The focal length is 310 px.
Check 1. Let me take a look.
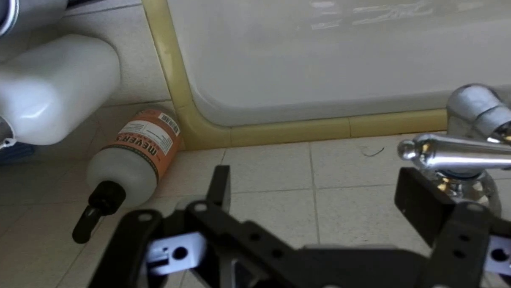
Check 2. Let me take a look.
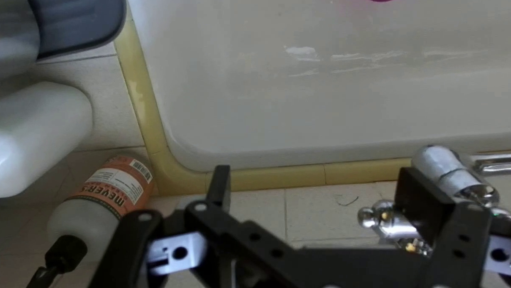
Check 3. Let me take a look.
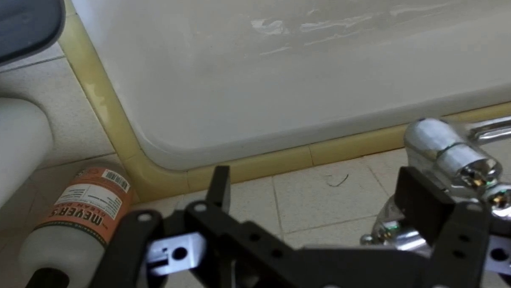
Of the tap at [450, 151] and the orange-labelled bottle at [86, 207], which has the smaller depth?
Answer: tap
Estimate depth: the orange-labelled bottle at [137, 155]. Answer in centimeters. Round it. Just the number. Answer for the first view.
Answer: 30
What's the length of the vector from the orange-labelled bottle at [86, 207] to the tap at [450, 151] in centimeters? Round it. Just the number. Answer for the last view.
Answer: 29
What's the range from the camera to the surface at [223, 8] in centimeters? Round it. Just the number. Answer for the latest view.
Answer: 44
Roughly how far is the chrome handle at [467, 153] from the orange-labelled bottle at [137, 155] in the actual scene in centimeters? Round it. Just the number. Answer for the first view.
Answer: 26
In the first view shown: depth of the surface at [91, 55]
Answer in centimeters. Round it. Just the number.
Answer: 31
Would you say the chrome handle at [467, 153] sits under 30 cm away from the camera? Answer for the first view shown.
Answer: yes
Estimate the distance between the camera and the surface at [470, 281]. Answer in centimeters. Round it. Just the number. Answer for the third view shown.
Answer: 7
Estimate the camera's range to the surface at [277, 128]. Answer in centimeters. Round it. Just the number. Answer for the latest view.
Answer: 38
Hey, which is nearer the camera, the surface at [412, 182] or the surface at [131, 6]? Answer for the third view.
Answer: surface at [412, 182]
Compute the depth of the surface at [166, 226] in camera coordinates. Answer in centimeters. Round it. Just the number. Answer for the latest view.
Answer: 11
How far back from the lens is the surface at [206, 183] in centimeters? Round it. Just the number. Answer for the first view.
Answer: 35
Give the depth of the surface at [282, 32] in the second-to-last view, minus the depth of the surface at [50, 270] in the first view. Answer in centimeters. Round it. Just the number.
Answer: 20
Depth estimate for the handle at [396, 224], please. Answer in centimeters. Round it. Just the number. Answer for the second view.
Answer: 16
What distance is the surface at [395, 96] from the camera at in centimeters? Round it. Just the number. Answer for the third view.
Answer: 37
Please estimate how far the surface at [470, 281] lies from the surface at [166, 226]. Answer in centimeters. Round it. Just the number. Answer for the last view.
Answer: 9
